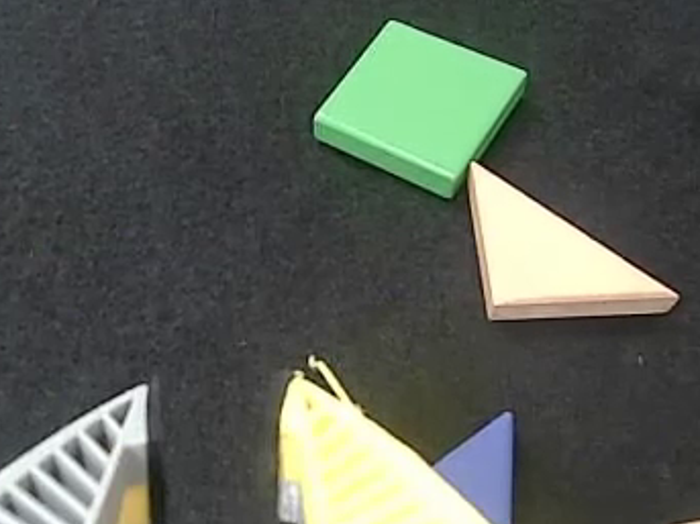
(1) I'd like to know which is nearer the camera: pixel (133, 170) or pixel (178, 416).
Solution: Pixel (178, 416).
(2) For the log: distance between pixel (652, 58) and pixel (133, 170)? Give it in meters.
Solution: 0.122 m.
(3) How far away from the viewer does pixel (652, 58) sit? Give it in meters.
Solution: 0.228 m.
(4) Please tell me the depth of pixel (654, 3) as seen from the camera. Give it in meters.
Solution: 0.237 m.
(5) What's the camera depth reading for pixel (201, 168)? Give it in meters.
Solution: 0.210 m.
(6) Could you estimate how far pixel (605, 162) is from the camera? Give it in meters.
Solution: 0.212 m.
